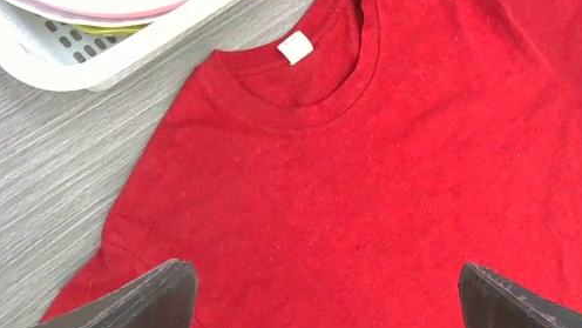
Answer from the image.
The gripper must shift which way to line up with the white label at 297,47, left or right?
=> left
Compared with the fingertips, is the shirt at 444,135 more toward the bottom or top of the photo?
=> top
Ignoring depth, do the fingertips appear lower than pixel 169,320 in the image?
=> no
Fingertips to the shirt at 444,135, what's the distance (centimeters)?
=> 32.3
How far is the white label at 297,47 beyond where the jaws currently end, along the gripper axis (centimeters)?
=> 29.0
